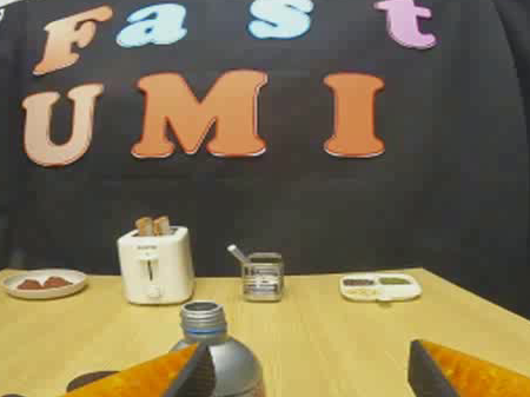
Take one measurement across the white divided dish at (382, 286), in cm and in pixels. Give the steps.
Actual size ≈ 16.8 cm
Edges: (339, 287), (421, 287)
Size in pixels = 421 - 339 = 82 px
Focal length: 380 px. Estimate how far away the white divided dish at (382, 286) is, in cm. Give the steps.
Distance = focal length · actual size / size in pixels = 380 · 16.8 / 82 = 77.9 cm
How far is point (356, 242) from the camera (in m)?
1.01
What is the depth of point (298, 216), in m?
1.01
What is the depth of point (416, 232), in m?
1.01
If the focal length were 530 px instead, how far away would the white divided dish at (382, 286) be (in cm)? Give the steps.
Distance = focal length · actual size / size in pixels = 530 · 16.8 / 82 = 108.6 cm
